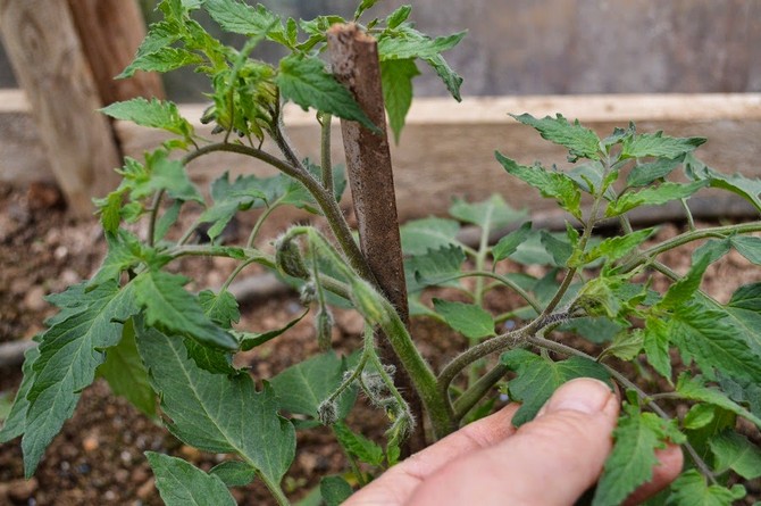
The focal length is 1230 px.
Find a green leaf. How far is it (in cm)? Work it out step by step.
Pixel: (72, 362)
Endpoints: (26, 475), (113, 282)
Size in pixels = √((113 − 26)² + (475 − 282)²) = 212 px
True size ≈ 5.9 cm
Distance = focal length × true size / size in pixels = 1230 × 5.9 / 212 = 34.2 cm
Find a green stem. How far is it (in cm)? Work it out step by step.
Pixel: (312, 189)
Endpoints: (215, 143), (371, 273)
Size in pixels = √((371 − 215)² + (273 − 143)²) = 203 px
True size ≈ 5.8 cm
Distance = focal length × true size / size in pixels = 1230 × 5.8 / 203 = 35.1 cm
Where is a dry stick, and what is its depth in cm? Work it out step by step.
Pixel: (373, 184)
Endpoints: (349, 24), (414, 450)
Size in pixels = √((414 − 349)² + (450 − 24)²) = 431 px
True size ≈ 12.3 cm
Distance = focal length × true size / size in pixels = 1230 × 12.3 / 431 = 35.1 cm
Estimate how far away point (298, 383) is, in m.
0.435
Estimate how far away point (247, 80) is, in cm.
32.1
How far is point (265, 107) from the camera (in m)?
0.330
